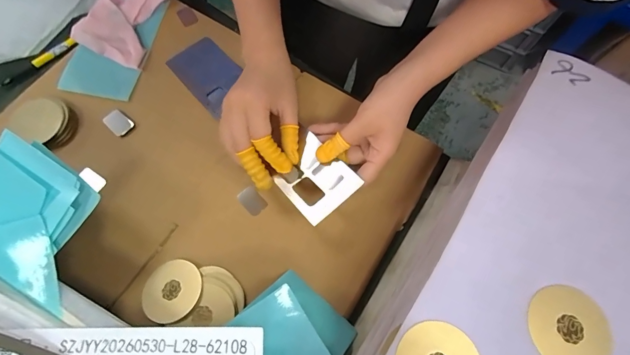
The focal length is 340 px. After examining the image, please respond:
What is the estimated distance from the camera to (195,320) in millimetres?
325

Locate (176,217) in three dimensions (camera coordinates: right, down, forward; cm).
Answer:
(-15.4, 4.4, 37.5)

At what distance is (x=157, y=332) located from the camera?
0.883 ft

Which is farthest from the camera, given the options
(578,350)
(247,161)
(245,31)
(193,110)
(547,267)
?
(193,110)

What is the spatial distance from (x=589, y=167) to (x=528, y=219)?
7.5 cm

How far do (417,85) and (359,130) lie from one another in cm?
7.2

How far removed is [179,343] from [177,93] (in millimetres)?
293

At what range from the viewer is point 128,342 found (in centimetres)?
26.9

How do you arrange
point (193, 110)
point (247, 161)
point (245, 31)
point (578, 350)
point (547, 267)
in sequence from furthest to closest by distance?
1. point (193, 110)
2. point (245, 31)
3. point (247, 161)
4. point (547, 267)
5. point (578, 350)

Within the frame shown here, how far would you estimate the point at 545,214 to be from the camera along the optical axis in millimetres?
277

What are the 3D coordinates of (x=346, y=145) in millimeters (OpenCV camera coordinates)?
(32, -32, 341)

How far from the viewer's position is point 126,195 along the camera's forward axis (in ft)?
1.233

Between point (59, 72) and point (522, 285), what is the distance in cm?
55.8

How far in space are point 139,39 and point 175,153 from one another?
0.580ft

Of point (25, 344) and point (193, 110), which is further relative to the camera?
point (193, 110)

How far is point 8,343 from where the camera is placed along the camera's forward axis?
0.874 ft

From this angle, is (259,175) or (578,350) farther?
(259,175)

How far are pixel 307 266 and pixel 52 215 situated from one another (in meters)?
0.237

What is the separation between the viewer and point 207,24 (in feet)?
1.525

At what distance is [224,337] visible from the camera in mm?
256

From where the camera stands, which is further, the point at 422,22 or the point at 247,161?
the point at 422,22

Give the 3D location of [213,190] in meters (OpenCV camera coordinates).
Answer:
(-0.117, 0.015, 0.386)

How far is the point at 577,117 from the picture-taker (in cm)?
31.4
